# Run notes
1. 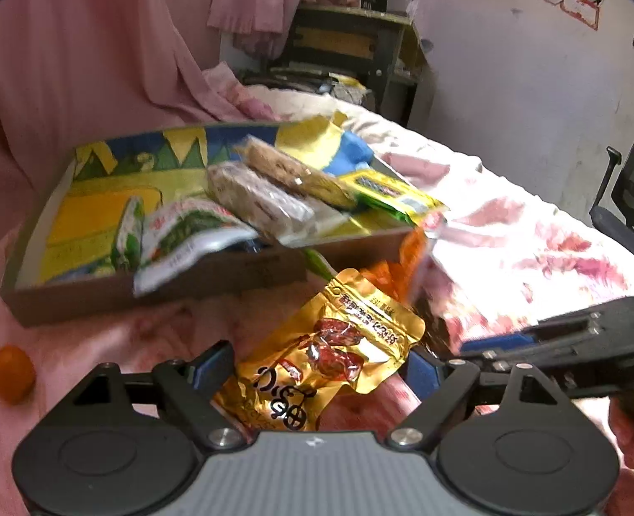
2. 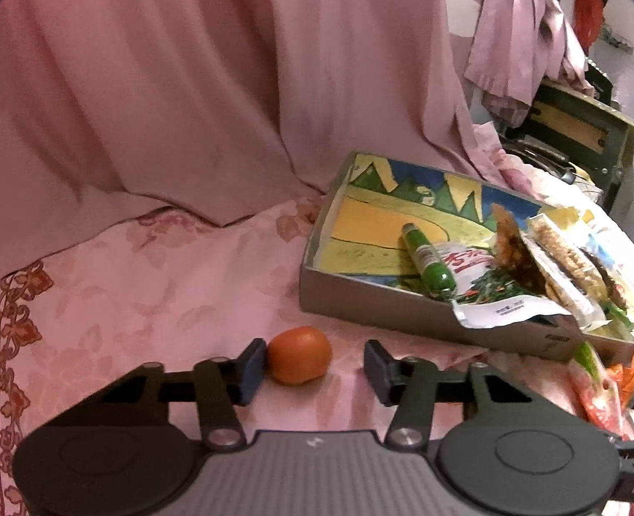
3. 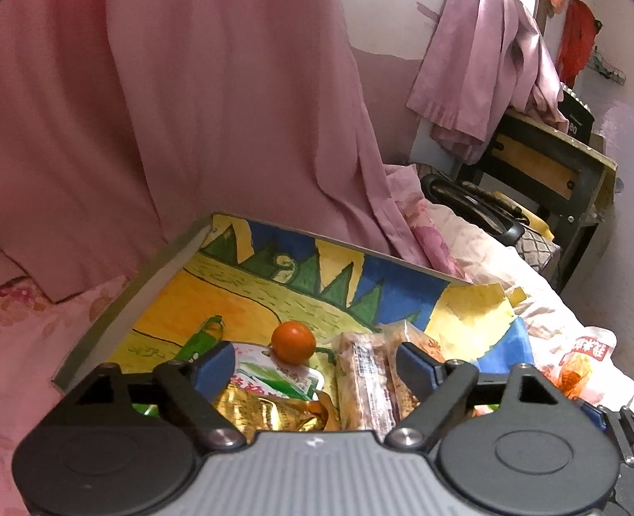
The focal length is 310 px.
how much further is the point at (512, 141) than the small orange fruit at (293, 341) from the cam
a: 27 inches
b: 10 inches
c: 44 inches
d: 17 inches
d
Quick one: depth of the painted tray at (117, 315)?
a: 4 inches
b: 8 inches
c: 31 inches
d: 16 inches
b
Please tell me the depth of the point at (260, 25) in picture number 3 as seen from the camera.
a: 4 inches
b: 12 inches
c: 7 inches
b
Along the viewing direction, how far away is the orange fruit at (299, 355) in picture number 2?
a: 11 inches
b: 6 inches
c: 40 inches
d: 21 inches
b
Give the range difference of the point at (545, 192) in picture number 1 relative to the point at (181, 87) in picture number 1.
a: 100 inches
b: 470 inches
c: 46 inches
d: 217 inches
c
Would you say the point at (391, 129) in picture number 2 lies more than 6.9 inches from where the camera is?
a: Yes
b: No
a
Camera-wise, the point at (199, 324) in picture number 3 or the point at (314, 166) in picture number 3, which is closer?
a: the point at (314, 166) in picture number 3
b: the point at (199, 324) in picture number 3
b
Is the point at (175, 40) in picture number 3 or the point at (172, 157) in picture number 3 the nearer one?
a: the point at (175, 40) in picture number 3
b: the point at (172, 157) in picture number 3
a
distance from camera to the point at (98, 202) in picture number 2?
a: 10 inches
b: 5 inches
a
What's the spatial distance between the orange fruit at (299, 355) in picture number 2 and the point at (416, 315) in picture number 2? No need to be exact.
3 inches.
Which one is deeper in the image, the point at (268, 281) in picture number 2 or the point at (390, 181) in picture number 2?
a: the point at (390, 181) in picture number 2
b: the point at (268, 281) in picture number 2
a
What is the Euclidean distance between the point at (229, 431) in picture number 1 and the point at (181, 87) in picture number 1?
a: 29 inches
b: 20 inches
b
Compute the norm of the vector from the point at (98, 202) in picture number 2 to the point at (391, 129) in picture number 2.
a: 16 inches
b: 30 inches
a
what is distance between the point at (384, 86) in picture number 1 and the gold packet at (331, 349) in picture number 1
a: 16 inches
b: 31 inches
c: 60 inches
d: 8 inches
b
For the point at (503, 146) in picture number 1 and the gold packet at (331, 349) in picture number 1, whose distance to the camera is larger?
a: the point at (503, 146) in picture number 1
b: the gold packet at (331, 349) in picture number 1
a
